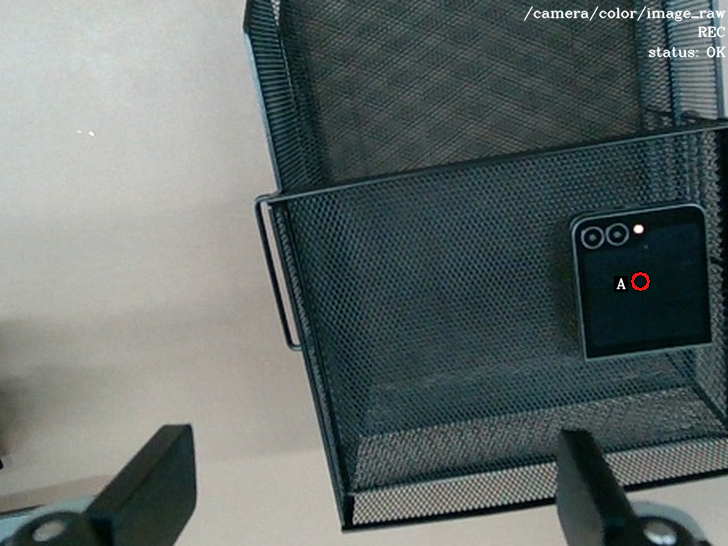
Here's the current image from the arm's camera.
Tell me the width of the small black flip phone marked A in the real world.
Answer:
2.7 inches.
